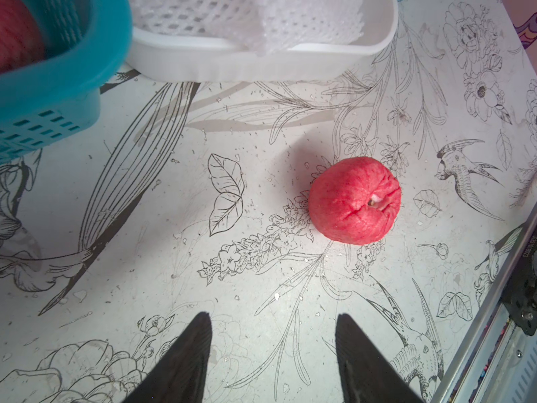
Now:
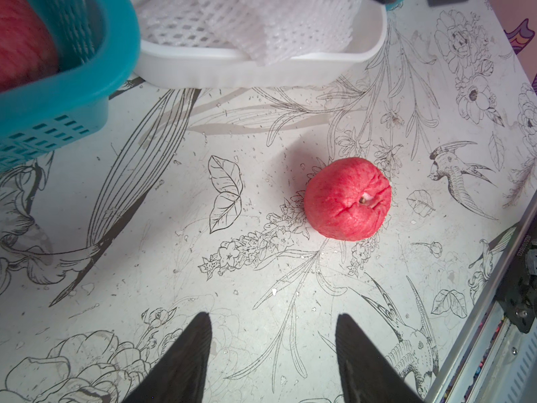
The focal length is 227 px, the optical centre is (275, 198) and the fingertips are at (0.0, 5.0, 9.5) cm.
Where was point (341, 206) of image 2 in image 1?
[349, 209]
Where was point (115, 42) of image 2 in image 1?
[104, 28]
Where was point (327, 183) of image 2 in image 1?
[334, 185]
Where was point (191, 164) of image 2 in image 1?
[190, 162]
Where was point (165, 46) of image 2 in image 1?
[160, 35]
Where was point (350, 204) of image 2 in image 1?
[359, 207]
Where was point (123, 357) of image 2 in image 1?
[118, 367]
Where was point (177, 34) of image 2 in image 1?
[173, 24]
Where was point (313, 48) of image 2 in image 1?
[315, 39]
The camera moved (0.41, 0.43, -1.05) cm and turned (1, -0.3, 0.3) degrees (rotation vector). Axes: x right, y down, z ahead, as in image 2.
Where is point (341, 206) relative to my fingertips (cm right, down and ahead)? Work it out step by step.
Same point in image 1: (349, 209)
Lens distortion: small
Corrected for the turn = (349, 209) rotated by (-1, 0.3, -0.3) degrees = (350, 213)
Parallax in x = 350 − 341 = 9 px, too small to triangulate
Depth ≈ 17.7 cm
Right of the camera = (x − centre x) × depth ÷ focal length = (341 − 275) × 17.7 ÷ 227 = 5.1 cm
Down from the camera = (y − centre y) × depth ÷ focal length = (206 − 198) × 17.7 ÷ 227 = 0.6 cm
From the fingertips = (right, down, depth) − fingertips = (5.1, 0.6, 17.7) − (0.0, 5.0, 9.5) = (5.1, -4.4, 8.2) cm
If I closed now, would that point be between the fingertips? no
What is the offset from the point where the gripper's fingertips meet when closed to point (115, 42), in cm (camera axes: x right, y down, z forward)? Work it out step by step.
Same point in image 1: (104, 28)
Lens distortion: small
Corrected for the turn = (104, 28) rotated by (-1, 0.3, -0.3) degrees = (107, 36)
Parallax in x = 107 − 115 = -8 px, too small to triangulate
Depth ≈ 9.6 cm
Right of the camera ≈ -6.8 cm
Down from the camera ≈ -6.2 cm
From the fingertips = (right, down, depth) − fingertips = (-6.8, -6.2, 9.6) − (0.0, 5.0, 9.5) = (-6.8, -11.2, 0.1) cm
If I closed now, would that point be between the fingertips? no
